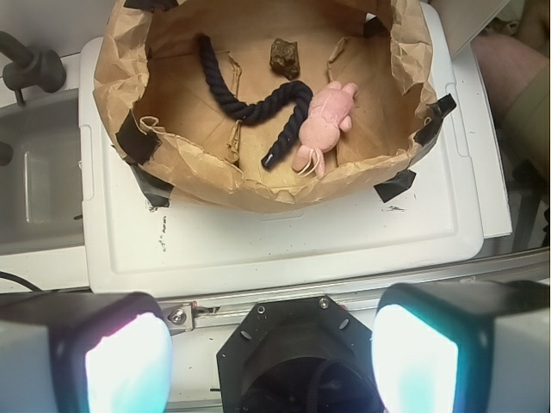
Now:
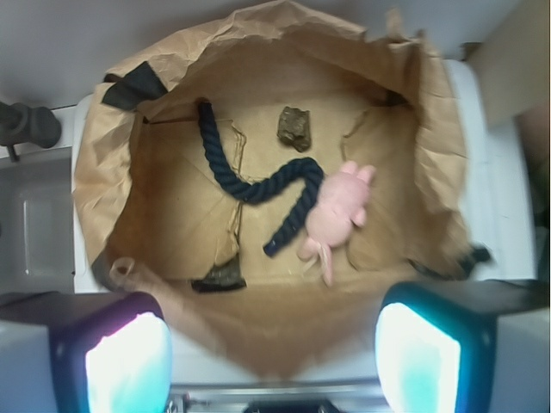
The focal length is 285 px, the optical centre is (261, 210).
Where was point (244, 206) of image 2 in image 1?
[243, 127]
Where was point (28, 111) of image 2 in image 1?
[40, 52]
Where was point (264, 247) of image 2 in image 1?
[262, 160]
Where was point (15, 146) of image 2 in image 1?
[23, 91]
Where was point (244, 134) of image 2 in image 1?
[240, 66]
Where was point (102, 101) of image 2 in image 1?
[124, 6]
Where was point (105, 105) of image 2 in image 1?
[127, 7]
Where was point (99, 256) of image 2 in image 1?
[125, 120]
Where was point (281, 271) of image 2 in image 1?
[277, 182]
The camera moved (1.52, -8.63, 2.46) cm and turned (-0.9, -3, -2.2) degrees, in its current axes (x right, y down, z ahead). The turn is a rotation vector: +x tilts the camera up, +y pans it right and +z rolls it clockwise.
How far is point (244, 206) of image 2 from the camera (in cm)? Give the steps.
Same point in image 1: (243, 127)
Lens distortion: small
With the camera's turn undone = (243, 127) rotated by (0.9, 3, 2.2) degrees = (261, 122)
Parallax in y = 122 - 206 = -84 px
Pixels from centre = 122 - 210 = -88 px
Depth = (focal length * move down - pixels from centre * move ahead) / parallax = (285 * (-8.63) - (-88) * 2.46) / (-84) = (-2459.55 - (-216.48)) / (-84) = -2243.07 / (-84) = 26.7 cm
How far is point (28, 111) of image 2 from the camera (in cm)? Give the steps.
Same point in image 1: (40, 52)
Lens distortion: too large to triangulate
Depth ≈ 27.0 cm
